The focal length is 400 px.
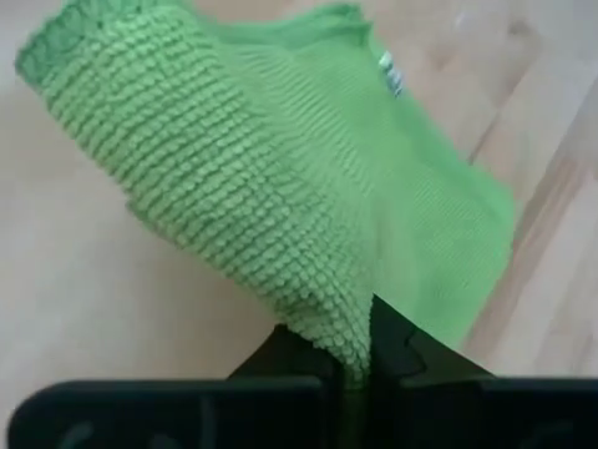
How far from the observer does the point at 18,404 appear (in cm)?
13.8

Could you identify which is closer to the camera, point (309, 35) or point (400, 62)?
point (309, 35)

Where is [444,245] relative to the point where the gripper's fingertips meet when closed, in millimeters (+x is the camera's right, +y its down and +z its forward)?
(62, -10, 91)

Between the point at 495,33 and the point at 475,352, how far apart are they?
0.217m

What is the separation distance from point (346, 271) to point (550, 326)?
19.5 centimetres

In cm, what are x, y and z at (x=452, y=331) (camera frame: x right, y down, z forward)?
(7.4, 5.1, 19.3)

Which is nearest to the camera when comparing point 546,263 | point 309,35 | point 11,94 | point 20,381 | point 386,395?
point 386,395

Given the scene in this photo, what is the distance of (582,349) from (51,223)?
0.274 metres

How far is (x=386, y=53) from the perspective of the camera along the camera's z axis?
232 millimetres

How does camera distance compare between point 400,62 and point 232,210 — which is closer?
point 232,210

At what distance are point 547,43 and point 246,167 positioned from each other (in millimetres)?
316

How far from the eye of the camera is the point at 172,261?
168mm

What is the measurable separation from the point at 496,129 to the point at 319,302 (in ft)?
0.740

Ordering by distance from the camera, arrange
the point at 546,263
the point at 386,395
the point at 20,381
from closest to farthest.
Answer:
the point at 386,395, the point at 20,381, the point at 546,263

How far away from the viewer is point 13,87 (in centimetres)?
16.8

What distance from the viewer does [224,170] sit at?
0.246 feet

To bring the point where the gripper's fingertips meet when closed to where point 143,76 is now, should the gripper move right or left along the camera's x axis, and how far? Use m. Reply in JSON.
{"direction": "left", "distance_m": 0.037}

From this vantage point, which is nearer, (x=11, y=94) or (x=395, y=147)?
(x=11, y=94)

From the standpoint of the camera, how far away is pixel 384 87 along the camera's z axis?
21.4 centimetres

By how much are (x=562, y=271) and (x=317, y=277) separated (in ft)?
0.719

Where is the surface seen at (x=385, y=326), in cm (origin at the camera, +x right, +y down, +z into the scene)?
(1.6, 1.9, 7.6)

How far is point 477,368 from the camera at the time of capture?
61 mm

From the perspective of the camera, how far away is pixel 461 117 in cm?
24.6

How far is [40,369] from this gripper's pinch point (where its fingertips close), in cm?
11.3

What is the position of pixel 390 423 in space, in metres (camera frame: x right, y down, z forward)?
(0.014, 0.031, 0.062)

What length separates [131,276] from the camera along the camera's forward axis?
162 mm

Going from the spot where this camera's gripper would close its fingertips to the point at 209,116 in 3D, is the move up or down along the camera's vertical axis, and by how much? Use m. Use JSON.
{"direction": "up", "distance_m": 0.040}
